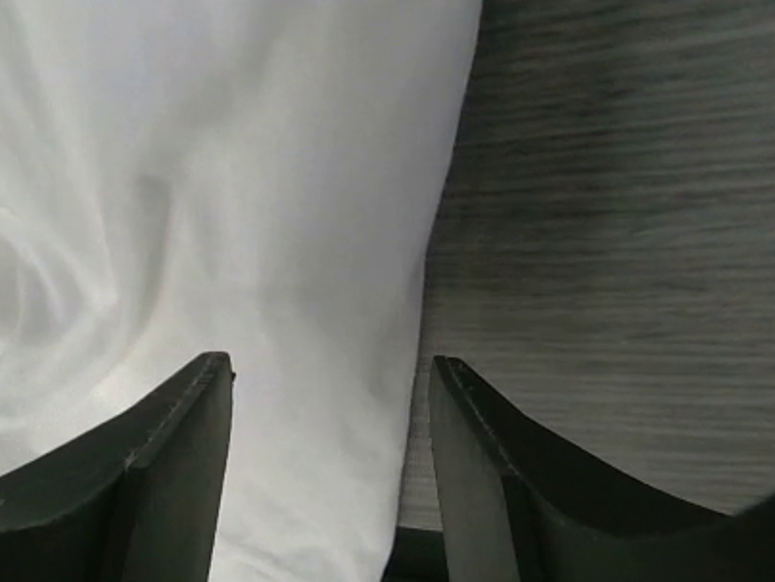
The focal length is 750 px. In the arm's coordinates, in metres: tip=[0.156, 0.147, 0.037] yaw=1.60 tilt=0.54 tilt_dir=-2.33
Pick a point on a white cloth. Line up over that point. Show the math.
White cloth: at (93, 100)
Going straight down, the gripper lands at: (362, 325)
Gap right in the image ≈ -0.062 m
Gap up in the image ≈ 0.044 m
Image right, in the arm's axes = (cos(yaw), sin(yaw)) = (cos(1.60), sin(1.60)) = (-0.029, 1.000)
Image up, in the arm's axes = (-sin(yaw), cos(yaw)) = (-1.000, -0.029)
Move = gap right × image right + gap up × image up = -0.062 × (-0.029, 1.000) + 0.044 × (-1.000, -0.029) = (-0.042, -0.063) m
New position = tip + move = (0.156, 0.147) + (-0.042, -0.063) = (0.114, 0.084) m
Distance to move = √((-0.042)² + (-0.063)²) = 0.076 m
Lined up to begin with (within 0.02 m)? 0.076 ≥ 0.02, so no
